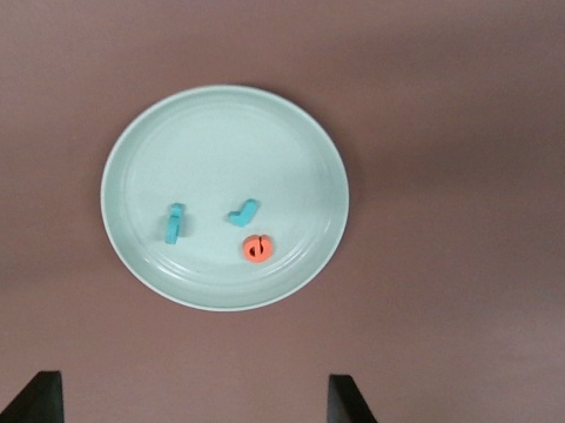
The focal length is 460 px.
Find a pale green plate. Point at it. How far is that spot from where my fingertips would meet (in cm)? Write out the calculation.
Where the fingertips would meet: pixel (199, 384), depth ≈ 16.4 cm
Pale green plate: pixel (212, 147), depth ≈ 36.7 cm
Ahead = object depth - fingertip depth = 36.7 - 16.4 = 20.3 cm
Right of the fingertips ≈ -0.3 cm
Down from the fingertips ≈ -11.7 cm
Straight-line distance = √(ahead² + right² + down²) = √(20.3² + (-0.3)² + (-11.7)²) = 23.4 cm
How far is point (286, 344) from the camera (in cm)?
46.1
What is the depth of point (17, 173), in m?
0.385
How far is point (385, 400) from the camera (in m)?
0.492
